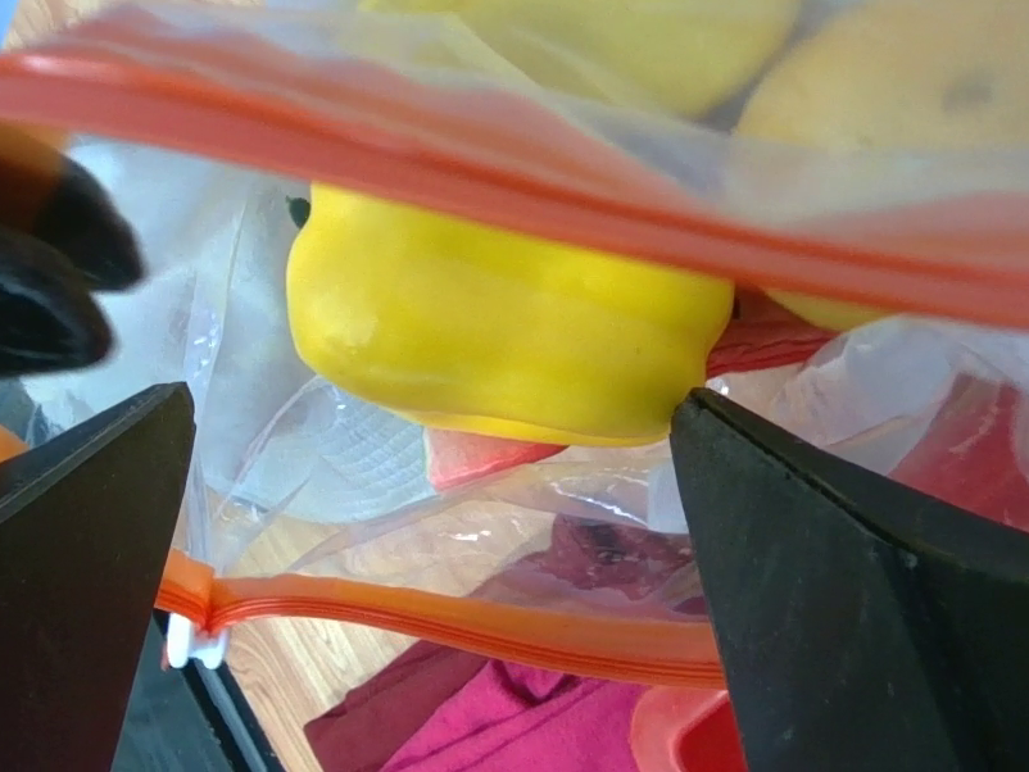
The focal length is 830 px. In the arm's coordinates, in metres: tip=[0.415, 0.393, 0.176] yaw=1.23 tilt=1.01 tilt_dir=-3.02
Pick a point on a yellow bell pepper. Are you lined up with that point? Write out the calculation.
Yellow bell pepper: pixel (506, 334)
Where the gripper would land if lowered straight down: (425, 402)
Offset right in the image ≈ 0.017 m
Offset up in the image ≈ 0.012 m
Image right, in the arm's axes = (cos(yaw), sin(yaw)) = (cos(1.23), sin(1.23)) = (0.334, 0.942)
Image up, in the arm's axes = (-sin(yaw), cos(yaw)) = (-0.942, 0.334)
Move = offset right * image right + offset up * image up = 0.017 * (0.334, 0.942) + 0.012 * (-0.942, 0.334) = (-0.006, 0.020) m
Goal = tip + move = (0.415, 0.393) + (-0.006, 0.020) = (0.409, 0.413) m
Length of the move = sqrt((-0.006)^2 + 0.020^2) = 0.021 m
Lined up (within 0.02 m)? 0.021 >= 0.02, so no
